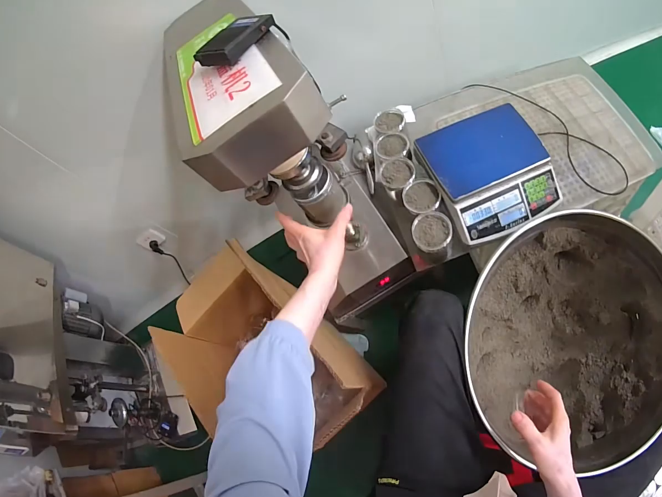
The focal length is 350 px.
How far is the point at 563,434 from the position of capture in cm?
33.5

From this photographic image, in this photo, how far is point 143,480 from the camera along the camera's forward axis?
1130mm

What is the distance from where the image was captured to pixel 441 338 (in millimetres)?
533

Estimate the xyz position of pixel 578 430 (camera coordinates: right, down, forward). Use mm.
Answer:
(603, 439, 586)

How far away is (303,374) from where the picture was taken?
17.03 inches

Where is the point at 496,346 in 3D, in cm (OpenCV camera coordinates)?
(41.0, 24.0, 75.9)

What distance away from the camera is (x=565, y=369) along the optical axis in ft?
2.19

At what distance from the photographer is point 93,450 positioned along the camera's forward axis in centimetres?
114.3

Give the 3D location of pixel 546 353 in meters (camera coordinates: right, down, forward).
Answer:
(0.544, 0.260, 0.718)

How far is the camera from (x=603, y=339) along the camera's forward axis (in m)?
0.59

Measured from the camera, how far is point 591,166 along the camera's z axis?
0.71 metres

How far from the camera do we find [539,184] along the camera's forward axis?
2.169 ft
